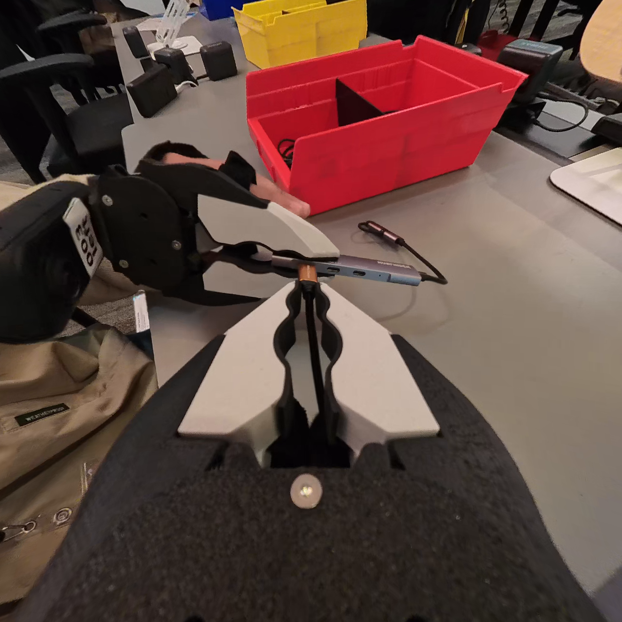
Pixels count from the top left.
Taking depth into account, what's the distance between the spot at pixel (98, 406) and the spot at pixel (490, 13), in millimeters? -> About 3992 mm, straight-line.
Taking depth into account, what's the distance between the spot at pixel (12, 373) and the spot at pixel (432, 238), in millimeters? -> About 443 mm, straight-line.
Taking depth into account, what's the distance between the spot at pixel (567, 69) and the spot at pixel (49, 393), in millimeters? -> About 3490 mm, straight-line.
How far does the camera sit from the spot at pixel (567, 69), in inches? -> It's about 80.5 in away.
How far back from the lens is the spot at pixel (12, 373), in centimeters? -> About 23.2 cm from the camera.
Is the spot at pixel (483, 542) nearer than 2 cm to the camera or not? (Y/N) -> N
